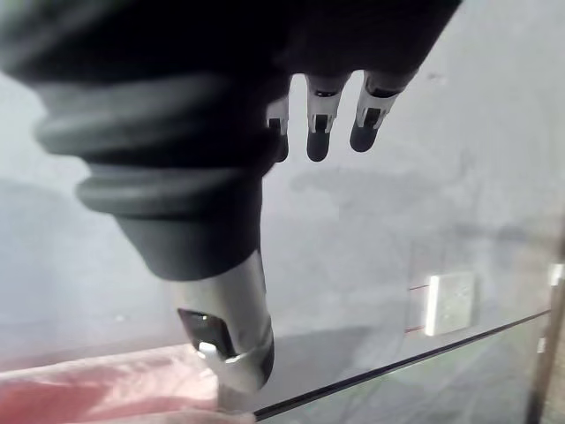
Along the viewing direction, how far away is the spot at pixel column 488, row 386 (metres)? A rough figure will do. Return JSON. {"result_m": 0.47}
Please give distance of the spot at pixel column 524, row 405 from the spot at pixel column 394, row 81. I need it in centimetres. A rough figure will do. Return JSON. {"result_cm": 81}
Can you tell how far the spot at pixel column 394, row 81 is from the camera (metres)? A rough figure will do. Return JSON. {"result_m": 0.09}
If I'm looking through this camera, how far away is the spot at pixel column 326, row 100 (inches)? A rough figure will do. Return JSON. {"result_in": 5}
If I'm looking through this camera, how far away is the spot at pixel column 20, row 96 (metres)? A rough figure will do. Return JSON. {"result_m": 0.15}
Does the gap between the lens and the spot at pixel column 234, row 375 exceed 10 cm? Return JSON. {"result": false}
